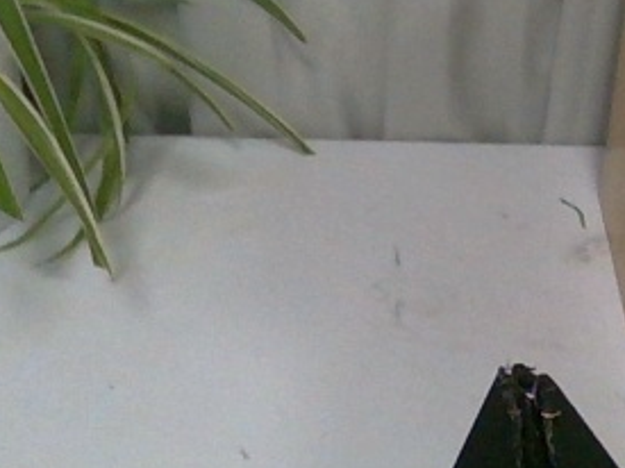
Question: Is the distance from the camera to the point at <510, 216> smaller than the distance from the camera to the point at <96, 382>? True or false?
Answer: false

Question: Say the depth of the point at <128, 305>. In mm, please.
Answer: ~538 millimeters

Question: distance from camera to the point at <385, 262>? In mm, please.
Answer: ~562 millimeters

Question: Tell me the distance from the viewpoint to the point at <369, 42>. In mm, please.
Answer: ~629 millimeters

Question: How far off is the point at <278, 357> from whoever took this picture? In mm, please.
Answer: ~499 millimeters

